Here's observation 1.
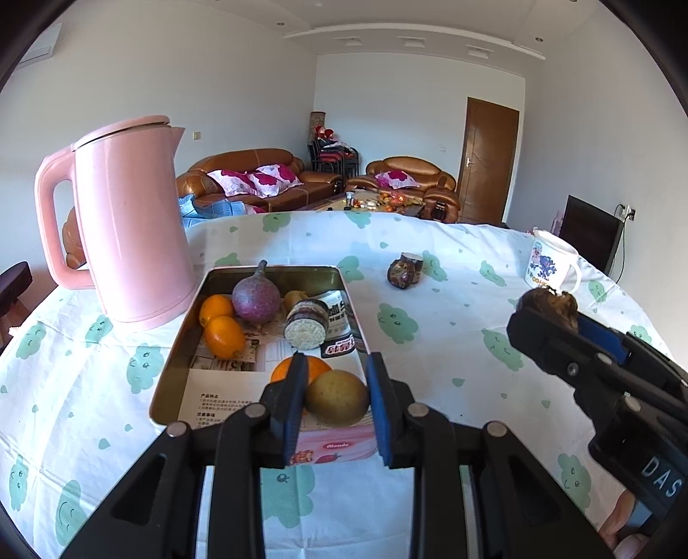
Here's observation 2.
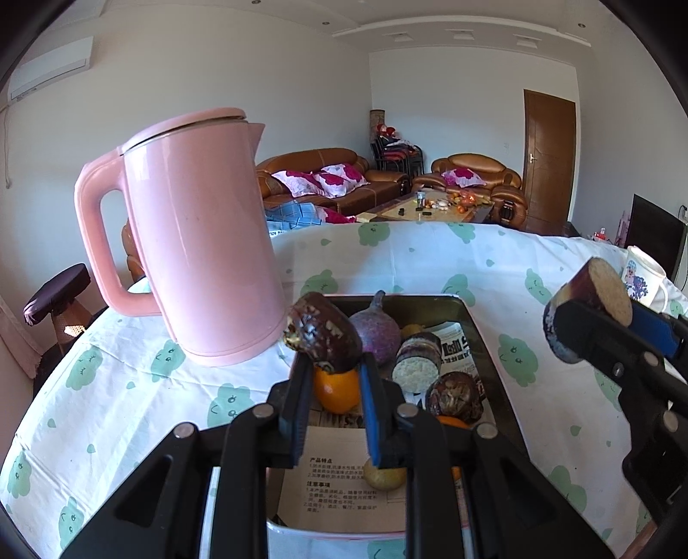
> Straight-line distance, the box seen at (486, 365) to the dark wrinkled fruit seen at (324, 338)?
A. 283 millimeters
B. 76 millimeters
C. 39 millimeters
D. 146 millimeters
D
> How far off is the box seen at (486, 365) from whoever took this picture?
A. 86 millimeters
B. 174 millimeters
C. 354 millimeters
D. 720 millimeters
B
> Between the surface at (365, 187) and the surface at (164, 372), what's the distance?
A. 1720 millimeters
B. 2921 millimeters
B
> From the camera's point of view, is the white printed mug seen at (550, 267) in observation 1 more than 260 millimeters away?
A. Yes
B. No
A
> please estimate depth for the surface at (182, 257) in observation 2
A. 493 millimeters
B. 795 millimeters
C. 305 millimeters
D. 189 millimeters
D
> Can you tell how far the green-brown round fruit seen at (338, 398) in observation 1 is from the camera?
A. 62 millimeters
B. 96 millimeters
B
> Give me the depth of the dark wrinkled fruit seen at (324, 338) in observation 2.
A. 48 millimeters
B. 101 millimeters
B
